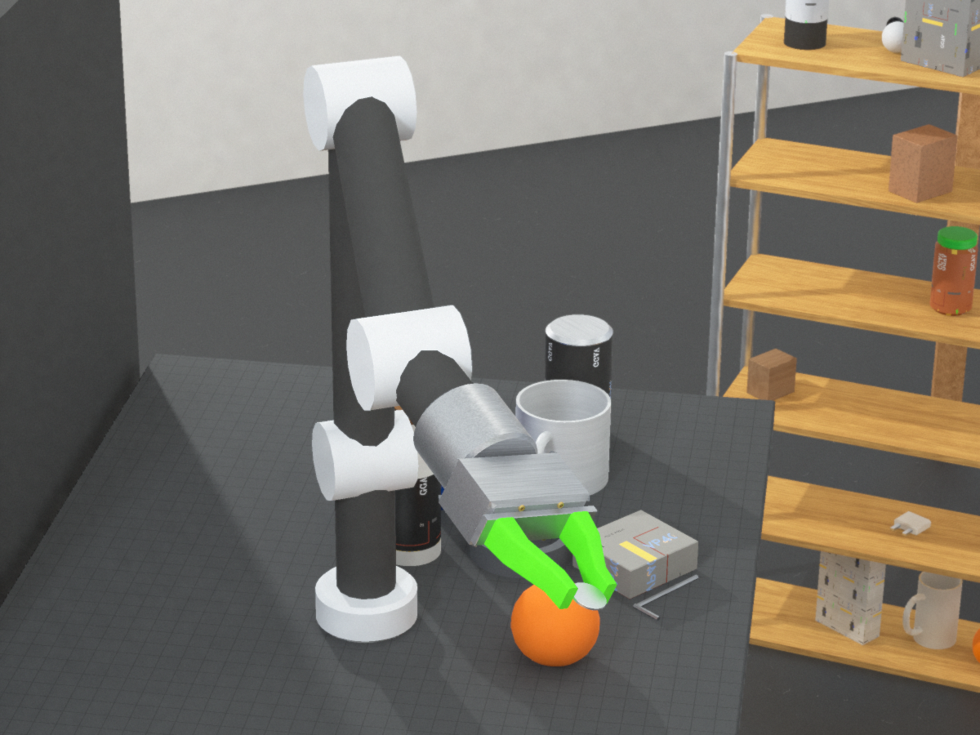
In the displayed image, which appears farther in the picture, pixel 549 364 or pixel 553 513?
pixel 549 364

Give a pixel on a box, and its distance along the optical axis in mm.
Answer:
(645, 553), 2332 mm

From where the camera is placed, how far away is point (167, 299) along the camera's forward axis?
5.164 metres

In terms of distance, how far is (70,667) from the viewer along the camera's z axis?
7.242 feet

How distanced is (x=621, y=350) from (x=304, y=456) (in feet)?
8.068

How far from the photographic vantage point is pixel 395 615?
2241 mm

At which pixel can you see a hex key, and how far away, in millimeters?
(661, 594), 2320 millimeters

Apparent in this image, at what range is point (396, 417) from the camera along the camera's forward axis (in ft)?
7.229

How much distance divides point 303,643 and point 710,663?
1.154 ft

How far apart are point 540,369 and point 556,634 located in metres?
2.728

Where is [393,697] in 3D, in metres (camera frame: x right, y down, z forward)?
(-0.081, 0.276, 2.171)

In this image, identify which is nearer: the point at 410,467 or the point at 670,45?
the point at 410,467

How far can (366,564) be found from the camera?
7.319ft

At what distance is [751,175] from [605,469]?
4.332 ft

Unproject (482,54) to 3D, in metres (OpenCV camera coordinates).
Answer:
(-0.017, -0.701, 5.808)

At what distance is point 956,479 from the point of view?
4521mm

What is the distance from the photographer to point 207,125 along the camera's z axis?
220.84 inches

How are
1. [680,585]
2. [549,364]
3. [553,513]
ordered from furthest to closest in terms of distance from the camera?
[549,364], [680,585], [553,513]

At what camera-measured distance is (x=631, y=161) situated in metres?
5.864
